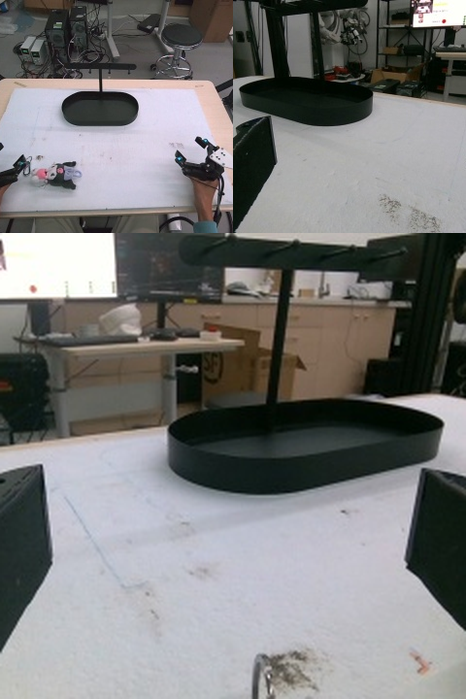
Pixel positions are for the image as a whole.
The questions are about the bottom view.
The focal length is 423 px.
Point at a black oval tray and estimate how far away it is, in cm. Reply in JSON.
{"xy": [299, 470], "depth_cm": 32.3}
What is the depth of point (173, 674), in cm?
16.5
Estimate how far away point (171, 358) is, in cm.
204.9
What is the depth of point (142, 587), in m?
0.22
